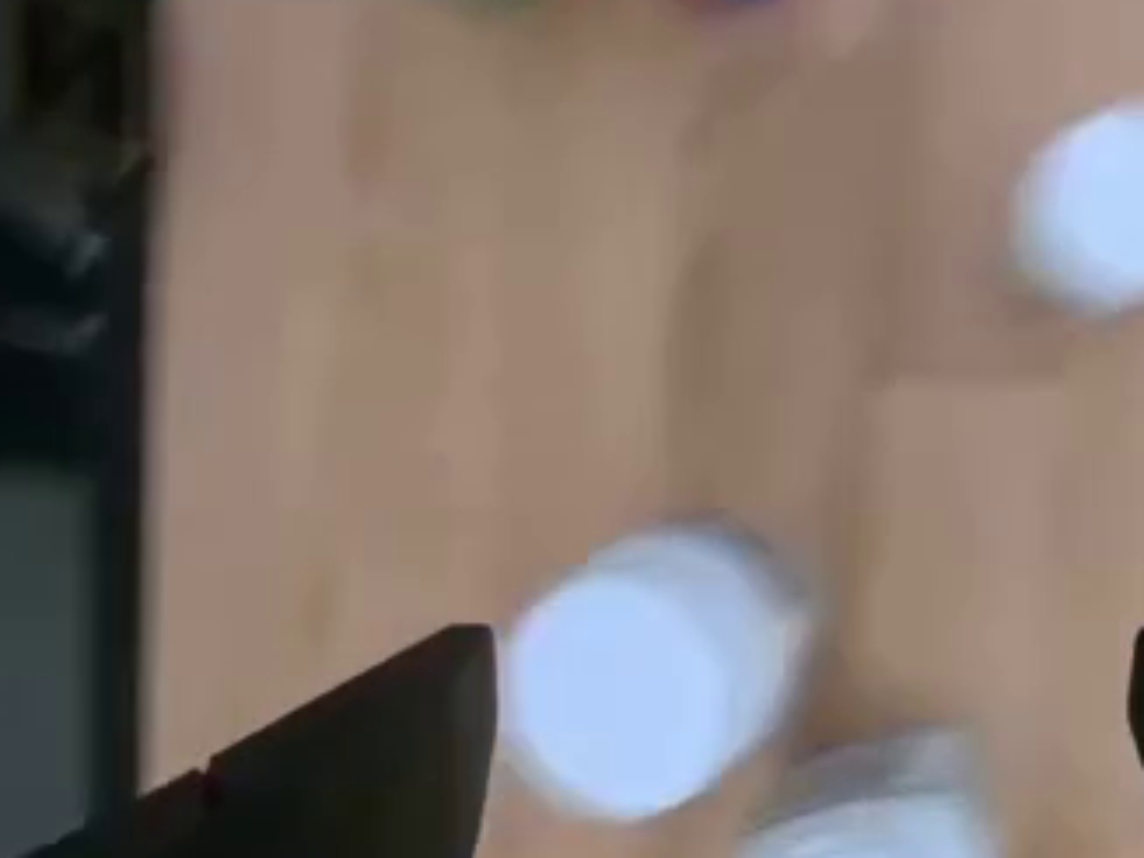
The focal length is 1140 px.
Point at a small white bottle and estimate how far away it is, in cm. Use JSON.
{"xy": [652, 653], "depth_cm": 18.3}
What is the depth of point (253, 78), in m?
0.294
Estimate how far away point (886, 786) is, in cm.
22.8
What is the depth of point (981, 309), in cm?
26.3
